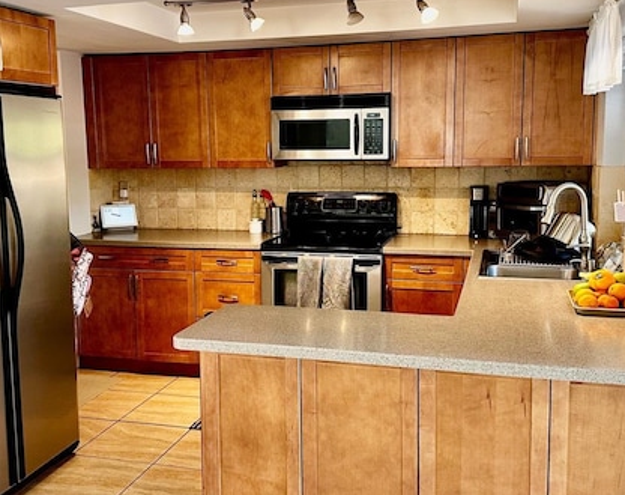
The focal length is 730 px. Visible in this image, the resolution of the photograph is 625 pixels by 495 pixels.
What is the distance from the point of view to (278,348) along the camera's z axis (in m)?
2.36

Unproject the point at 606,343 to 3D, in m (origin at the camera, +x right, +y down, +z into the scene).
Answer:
(0.93, 0.30, 2.40)

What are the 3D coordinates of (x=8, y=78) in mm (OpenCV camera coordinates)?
(-1321, -731, 3100)

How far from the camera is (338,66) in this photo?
4.67 metres

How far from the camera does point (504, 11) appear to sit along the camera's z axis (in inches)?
162

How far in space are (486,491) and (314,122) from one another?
2.90 metres

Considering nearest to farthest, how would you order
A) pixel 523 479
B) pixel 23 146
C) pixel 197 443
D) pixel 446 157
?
pixel 523 479
pixel 23 146
pixel 197 443
pixel 446 157

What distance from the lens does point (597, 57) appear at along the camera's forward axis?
2.99 meters

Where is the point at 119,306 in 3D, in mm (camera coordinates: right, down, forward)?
(-1301, 394, 4884)

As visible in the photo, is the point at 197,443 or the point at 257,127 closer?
the point at 197,443

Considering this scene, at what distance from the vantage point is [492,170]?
490cm

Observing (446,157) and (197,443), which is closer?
(197,443)

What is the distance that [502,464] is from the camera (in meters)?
2.29

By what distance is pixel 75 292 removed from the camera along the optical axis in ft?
12.5

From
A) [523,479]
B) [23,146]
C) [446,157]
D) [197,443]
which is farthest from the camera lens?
[446,157]

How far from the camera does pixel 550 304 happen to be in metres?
2.98

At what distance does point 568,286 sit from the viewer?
3.34 m

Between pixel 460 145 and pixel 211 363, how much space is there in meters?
2.65

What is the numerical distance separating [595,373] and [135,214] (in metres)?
3.95

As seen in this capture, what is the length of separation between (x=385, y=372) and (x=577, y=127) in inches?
106

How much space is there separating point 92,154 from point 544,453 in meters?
3.83

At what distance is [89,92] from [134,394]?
2.10 meters

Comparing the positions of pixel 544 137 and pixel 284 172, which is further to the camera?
pixel 284 172
